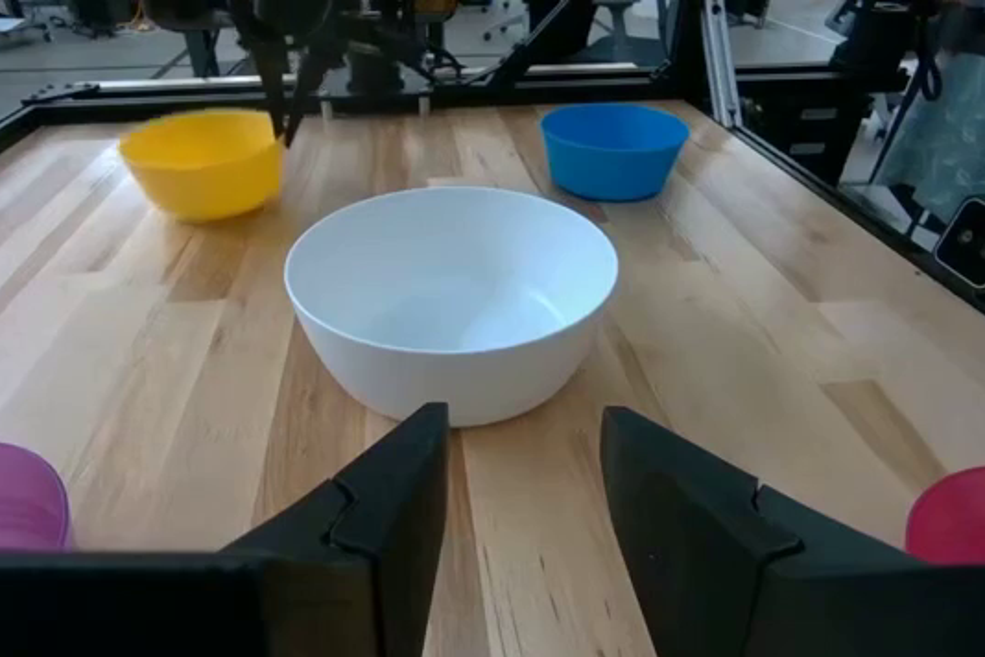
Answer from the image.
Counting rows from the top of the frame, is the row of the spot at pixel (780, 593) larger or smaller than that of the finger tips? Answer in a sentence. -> The row number is larger for the spot at pixel (780, 593).
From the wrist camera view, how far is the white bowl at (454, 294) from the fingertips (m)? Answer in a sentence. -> From the fingertips, the distance to the white bowl comes to 0.259 m.
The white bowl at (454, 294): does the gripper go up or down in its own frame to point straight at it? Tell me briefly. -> The gripper should go down.
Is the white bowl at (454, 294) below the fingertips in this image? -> No.
